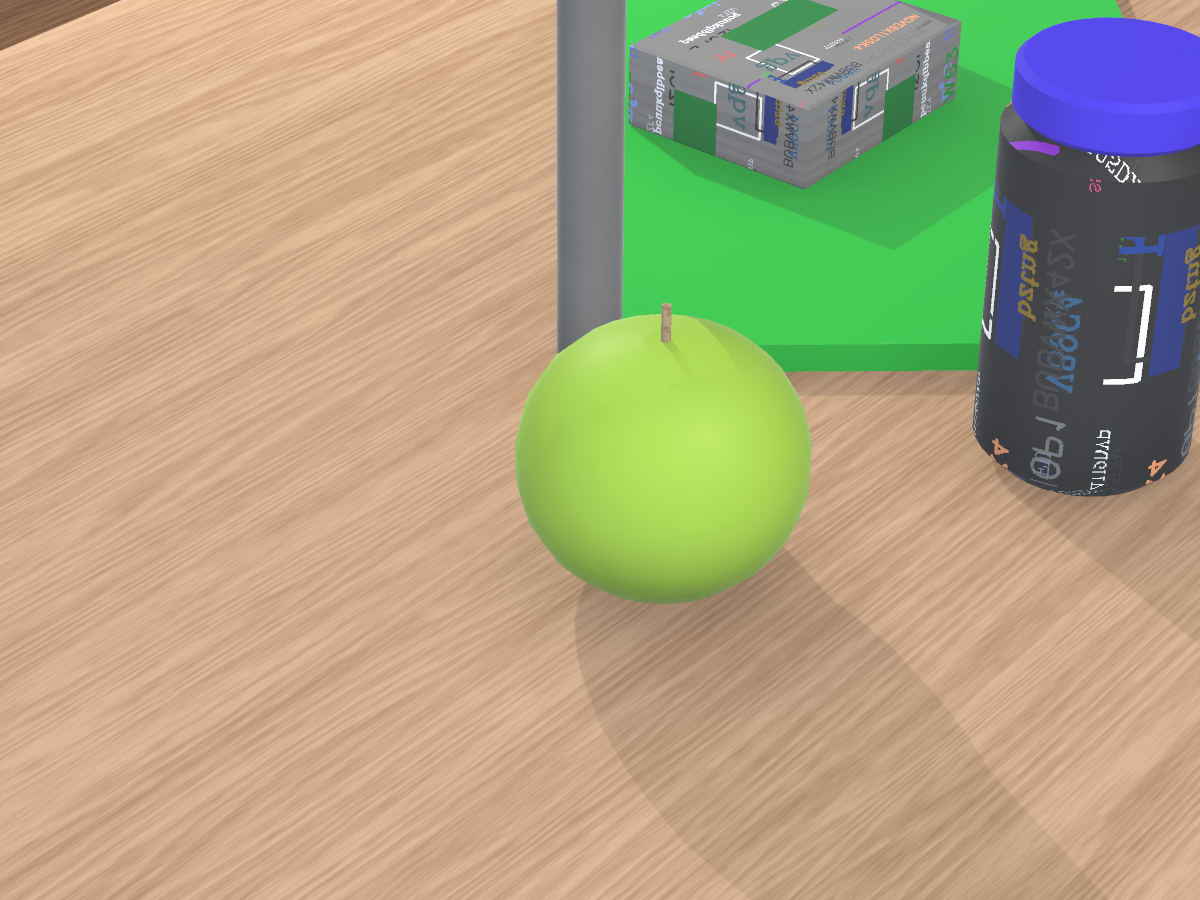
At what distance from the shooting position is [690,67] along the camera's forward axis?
929mm

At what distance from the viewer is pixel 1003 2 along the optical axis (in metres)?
1.044

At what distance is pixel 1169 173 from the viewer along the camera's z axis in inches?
28.83

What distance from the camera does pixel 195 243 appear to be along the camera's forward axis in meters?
0.907

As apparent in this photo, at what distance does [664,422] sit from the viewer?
704 mm

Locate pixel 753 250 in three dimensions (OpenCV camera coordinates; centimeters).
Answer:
(4.7, -6.2, 88.7)

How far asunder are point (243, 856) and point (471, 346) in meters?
0.233

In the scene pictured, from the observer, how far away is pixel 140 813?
0.676 meters

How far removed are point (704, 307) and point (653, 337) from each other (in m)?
0.137

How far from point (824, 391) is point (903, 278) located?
0.058m

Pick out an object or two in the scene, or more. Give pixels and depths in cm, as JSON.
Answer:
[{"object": "box", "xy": [793, 80], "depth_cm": 92.0}]

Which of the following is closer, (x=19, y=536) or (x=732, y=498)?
(x=732, y=498)

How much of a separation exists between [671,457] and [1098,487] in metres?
0.142

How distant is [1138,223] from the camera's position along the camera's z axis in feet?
2.419

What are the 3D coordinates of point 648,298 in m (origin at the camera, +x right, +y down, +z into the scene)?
(0.015, -0.045, 0.862)

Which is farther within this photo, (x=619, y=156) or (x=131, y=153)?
(x=131, y=153)

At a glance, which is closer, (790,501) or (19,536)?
(790,501)

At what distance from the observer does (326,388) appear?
83.5 cm
